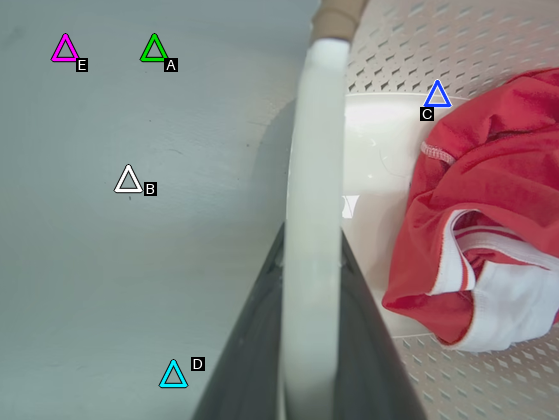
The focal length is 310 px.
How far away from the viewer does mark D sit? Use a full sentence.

The distance between the camera and mark D comes out to 22.4 cm.

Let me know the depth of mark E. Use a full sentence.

Along the camera's viewing axis, mark E is 18.7 cm out.

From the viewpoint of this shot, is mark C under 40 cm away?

yes

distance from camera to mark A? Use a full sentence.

Mark A lies at roughly 19.4 cm from the camera.

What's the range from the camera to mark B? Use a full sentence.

As far as I can tell, mark B is 20.3 cm from the camera.

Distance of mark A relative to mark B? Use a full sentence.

The real-world distance between mark B and mark A is approximately 8.3 cm.

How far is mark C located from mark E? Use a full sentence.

The vector from mark C to mark E has a length of 23.7 cm.

